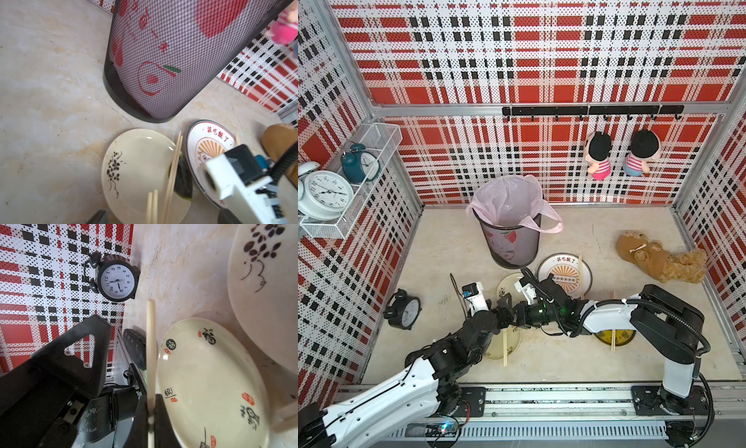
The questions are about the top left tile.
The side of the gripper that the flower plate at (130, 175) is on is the left.
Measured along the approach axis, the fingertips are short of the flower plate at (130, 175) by 0.119 m.
